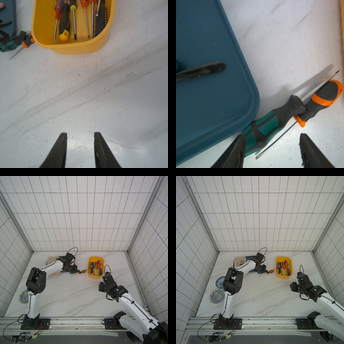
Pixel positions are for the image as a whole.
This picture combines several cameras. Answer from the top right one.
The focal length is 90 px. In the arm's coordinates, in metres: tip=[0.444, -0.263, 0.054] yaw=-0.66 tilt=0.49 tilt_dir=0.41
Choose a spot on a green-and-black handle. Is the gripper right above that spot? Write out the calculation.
Green-and-black handle: pixel (269, 127)
Going straight down, the gripper lands at: (268, 133)
Gap right in the image ≈ 0.001 m
Gap up in the image ≈ 0.005 m
Image right, in the arm's axes = (cos(yaw), sin(yaw)) = (cos(-0.66), sin(-0.66)) = (0.790, -0.613)
Image up, in the arm's axes = (-sin(yaw), cos(yaw)) = (0.613, 0.790)
Move = gap right × image right + gap up × image up = 0.001 × (0.790, -0.613) + 0.005 × (0.613, 0.790) = (0.004, 0.003) m
Goal = tip + move = (0.444, -0.263) + (0.004, 0.003) = (0.448, -0.260) m
Distance to move = √(0.004² + 0.003²) = 0.005 m
Lined up (within 0.02 m)? 0.005 < 0.02, so yes
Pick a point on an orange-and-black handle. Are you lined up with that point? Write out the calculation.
Orange-and-black handle: pixel (325, 94)
Going straight down, the gripper lands at: (268, 133)
Gap right in the image ≈ 0.078 m
Gap up in the image ≈ 0.036 m
Image right, in the arm's axes = (cos(yaw), sin(yaw)) = (cos(-0.66), sin(-0.66)) = (0.790, -0.613)
Image up, in the arm's axes = (-sin(yaw), cos(yaw)) = (0.613, 0.790)
Move = gap right × image right + gap up × image up = 0.078 × (0.790, -0.613) + 0.036 × (0.613, 0.790) = (0.084, -0.019) m
Goal = tip + move = (0.444, -0.263) + (0.084, -0.019) = (0.528, -0.282) m
Distance to move = √(0.084² + (-0.019)²) = 0.086 m
Lined up (within 0.02 m)? 0.086 ≥ 0.02, so no
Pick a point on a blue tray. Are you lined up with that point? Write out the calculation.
Blue tray: pixel (189, 101)
Going straight down, the gripper lands at: (268, 133)
Gap right in the image ≈ -0.085 m
Gap up in the image ≈ 0.031 m
Image right, in the arm's axes = (cos(yaw), sin(yaw)) = (cos(-0.66), sin(-0.66)) = (0.790, -0.613)
Image up, in the arm's axes = (-sin(yaw), cos(yaw)) = (0.613, 0.790)
Move = gap right × image right + gap up × image up = -0.085 × (0.790, -0.613) + 0.031 × (0.613, 0.790) = (-0.048, 0.077) m
Goal = tip + move = (0.444, -0.263) + (-0.048, 0.077) = (0.396, -0.186) m
Distance to move = √((-0.048)² + 0.077²) = 0.091 m
Lined up (within 0.02 m)? 0.091 ≥ 0.02, so no
